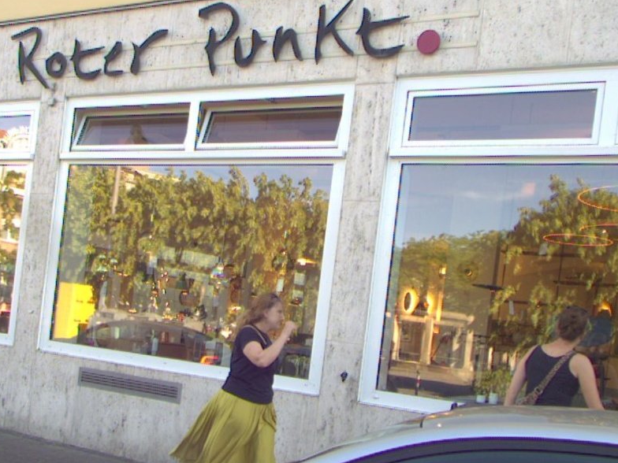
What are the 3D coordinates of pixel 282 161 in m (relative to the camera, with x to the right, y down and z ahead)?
(-0.25, -0.59, 7.08)

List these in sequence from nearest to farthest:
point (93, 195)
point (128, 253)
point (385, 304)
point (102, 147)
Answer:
point (385, 304), point (102, 147), point (93, 195), point (128, 253)

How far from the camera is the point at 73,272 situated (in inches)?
327

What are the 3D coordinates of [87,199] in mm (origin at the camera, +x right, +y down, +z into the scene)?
(-2449, -345, 8493)

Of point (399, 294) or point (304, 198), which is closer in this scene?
point (399, 294)

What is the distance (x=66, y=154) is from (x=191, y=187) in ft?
23.4

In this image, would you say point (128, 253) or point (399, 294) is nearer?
point (399, 294)

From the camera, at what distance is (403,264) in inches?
272

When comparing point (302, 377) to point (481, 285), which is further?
point (481, 285)

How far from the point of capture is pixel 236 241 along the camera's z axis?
61.6 ft

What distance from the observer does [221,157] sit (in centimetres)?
728

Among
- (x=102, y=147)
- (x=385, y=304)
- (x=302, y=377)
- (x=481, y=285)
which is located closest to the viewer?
(x=385, y=304)

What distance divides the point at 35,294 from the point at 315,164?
3346mm

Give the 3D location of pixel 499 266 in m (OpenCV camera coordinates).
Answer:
(2.75, 0.52, 11.77)

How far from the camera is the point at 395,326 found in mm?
6677

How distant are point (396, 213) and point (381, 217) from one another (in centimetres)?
13

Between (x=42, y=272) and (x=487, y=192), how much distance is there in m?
6.63

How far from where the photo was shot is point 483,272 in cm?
1160

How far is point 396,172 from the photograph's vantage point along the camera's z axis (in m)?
6.63

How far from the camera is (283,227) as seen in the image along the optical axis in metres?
12.7

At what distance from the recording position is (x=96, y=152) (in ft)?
26.3

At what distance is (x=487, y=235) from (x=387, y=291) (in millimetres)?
5556

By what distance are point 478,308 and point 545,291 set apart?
829 cm
